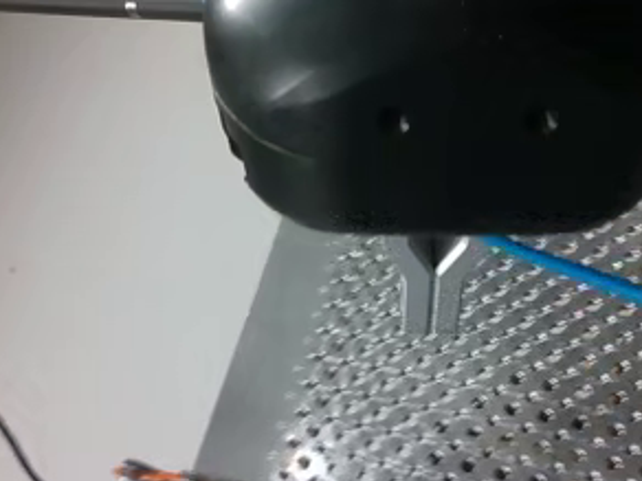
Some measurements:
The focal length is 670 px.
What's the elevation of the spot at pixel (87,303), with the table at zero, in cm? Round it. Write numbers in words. zero centimetres
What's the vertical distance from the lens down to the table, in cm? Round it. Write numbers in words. forty-one centimetres
